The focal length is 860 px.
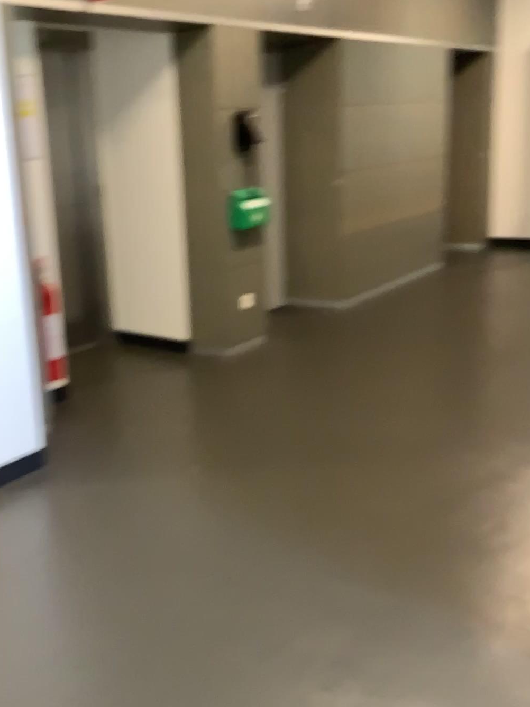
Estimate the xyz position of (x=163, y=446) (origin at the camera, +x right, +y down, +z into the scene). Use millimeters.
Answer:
(-495, 455, 4189)

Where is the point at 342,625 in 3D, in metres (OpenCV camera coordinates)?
(0.24, 0.84, 2.69)

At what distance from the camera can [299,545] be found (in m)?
3.19

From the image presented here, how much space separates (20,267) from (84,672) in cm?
208

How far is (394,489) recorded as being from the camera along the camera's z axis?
3631 millimetres

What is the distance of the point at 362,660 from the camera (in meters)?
2.51

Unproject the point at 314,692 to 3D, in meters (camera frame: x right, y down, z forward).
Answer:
(0.13, 0.93, 2.38)

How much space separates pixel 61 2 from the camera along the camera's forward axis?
13.1 ft

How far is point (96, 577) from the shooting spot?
3.00 m

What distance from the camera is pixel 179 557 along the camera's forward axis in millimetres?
3121

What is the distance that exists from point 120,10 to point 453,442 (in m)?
2.76

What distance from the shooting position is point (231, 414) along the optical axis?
460cm

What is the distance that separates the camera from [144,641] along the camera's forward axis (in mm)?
2625

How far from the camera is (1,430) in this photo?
377 cm
